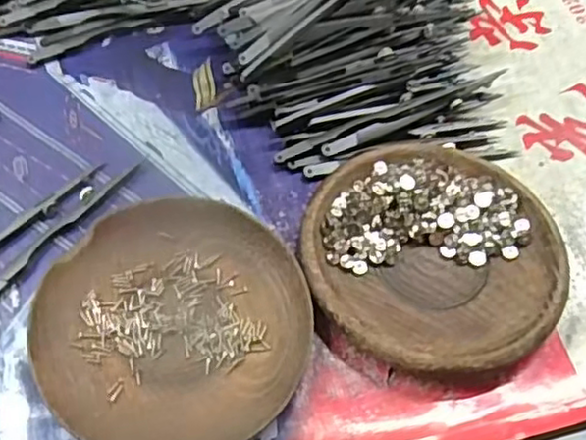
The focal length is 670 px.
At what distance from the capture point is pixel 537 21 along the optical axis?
394 millimetres

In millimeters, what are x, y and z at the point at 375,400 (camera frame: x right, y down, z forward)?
(34, 75, 280)

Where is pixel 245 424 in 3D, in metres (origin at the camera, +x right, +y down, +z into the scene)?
(-0.019, 0.080, 0.263)

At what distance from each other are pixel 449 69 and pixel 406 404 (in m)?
0.175

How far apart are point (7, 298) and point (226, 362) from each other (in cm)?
10.4

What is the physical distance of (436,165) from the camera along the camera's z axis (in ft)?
1.056

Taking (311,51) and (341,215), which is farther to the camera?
(311,51)

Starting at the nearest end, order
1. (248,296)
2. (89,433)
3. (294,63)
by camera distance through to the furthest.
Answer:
(89,433), (248,296), (294,63)

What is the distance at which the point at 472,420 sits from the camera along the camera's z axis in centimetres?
27.4

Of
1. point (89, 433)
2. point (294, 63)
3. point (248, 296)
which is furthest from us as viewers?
point (294, 63)

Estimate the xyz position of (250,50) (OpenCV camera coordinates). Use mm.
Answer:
(-21, -85, 335)

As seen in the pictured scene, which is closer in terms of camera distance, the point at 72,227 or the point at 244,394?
the point at 244,394

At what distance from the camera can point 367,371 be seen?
0.285 meters

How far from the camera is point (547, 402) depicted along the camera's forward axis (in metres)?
0.280

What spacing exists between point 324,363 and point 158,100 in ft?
0.549

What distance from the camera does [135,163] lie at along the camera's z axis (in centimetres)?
33.5

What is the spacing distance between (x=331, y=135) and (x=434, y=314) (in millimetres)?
102

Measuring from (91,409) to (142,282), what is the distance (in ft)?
0.193

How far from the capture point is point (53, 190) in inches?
12.78

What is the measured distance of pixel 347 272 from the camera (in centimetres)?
29.9

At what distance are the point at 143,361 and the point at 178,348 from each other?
15 millimetres

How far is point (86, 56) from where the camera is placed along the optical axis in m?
0.368

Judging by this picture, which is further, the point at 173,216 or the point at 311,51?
the point at 311,51
